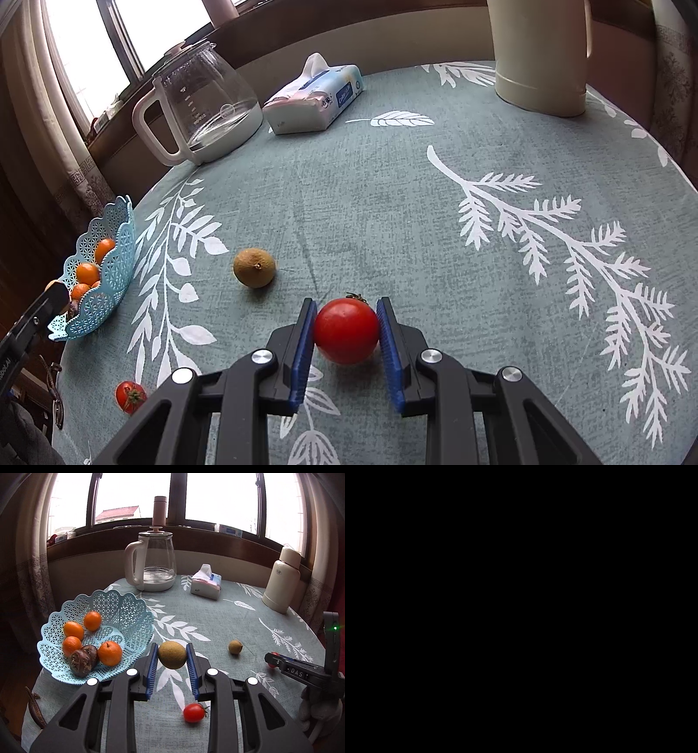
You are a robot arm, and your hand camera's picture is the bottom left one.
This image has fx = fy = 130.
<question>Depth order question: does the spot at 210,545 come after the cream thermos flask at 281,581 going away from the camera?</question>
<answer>yes</answer>
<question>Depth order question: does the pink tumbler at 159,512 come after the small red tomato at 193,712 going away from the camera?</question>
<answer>yes</answer>
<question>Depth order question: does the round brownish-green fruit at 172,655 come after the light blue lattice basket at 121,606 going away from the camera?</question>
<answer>no</answer>
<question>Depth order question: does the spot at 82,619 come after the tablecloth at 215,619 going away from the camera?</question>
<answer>no</answer>
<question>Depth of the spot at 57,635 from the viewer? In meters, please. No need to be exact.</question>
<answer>0.19 meters</answer>
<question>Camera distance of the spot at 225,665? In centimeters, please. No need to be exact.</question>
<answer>21 centimeters</answer>
